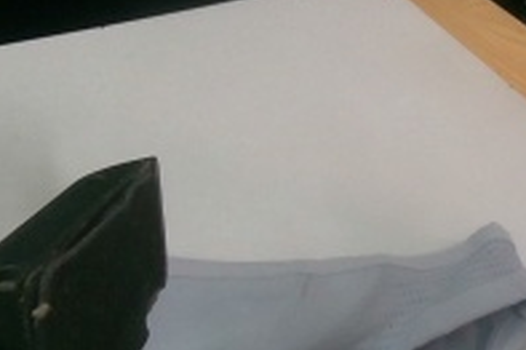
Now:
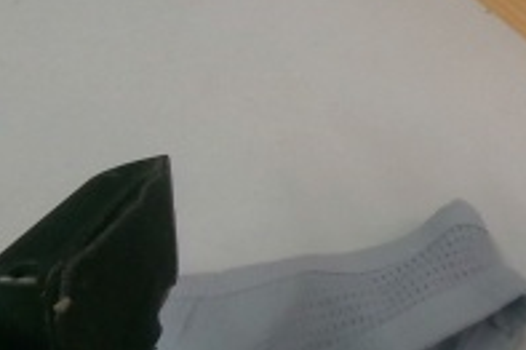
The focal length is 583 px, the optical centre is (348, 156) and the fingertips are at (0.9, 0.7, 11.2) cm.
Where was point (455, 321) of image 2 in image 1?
[492, 304]
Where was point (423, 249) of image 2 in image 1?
[468, 256]
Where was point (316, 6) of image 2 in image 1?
[371, 74]
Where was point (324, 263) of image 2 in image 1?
[395, 259]
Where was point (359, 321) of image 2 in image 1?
[423, 300]
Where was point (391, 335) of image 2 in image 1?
[447, 310]
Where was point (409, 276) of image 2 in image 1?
[459, 273]
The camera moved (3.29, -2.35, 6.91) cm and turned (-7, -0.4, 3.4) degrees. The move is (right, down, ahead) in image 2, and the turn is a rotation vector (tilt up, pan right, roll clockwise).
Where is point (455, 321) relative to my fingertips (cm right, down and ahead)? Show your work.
Match in image 1: (492, 304)
Lens distortion: small
Without the rotation = (492, 304) rotated by (7, 0.4, -3.4) degrees = (499, 222)
Parallax in y = 222 − 321 = -99 px
Pixels from centre = 222 − 156 = 66 px
Depth = (focal length × move down − pixels from centre × move ahead) ÷ parallax = (583 × (-2.35) − 66 × 6.91) ÷ (-99) = (-1370.05 − 456.06) ÷ (-99) = -1826.11 ÷ (-99) = 18.4 cm
Right of the camera = (x − centre x) × depth ÷ focal length = (455 − 348) × 18.4 ÷ 583 = 3.4 cm
Down from the camera = (y − centre y) × depth ÷ focal length = (321 − 156) × 18.4 ÷ 583 = 5.2 cm
From the fingertips = (right, down, depth) − fingertips = (3.4, 5.2, 18.4) − (0.9, 0.7, 11.2) = (2.5, 4.5, 7.2) cm
Between the fingers? no
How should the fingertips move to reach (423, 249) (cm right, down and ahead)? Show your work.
Match in image 1: (468, 256)
Lens distortion: small
Without the rotation = (468, 256) rotated by (7, 0.4, -3.4) degrees = (474, 177)
Parallax in y = 177 − 249 = -72 px
Pixels from centre = 177 − 156 = 21 px
Depth = (focal length × move down − pixels from centre × move ahead) ÷ parallax = (583 × (-2.35) − 21 × 6.91) ÷ (-72) = (-1370.05 − 145.11) ÷ (-72) = -1515.16 ÷ (-72) = 21.0 cm
Right of the camera = (x − centre x) × depth ÷ focal length = (423 − 348) × 21.0 ÷ 583 = 2.7 cm
Down from the camera = (y − centre y) × depth ÷ focal length = (249 − 156) × 21.0 ÷ 583 = 3.3 cm
From the fingertips = (right, down, depth) − fingertips = (2.7, 3.3, 21.0) − (0.9, 0.7, 11.2) = (1.8, 2.6, 9.8) cm
Between the fingers? no
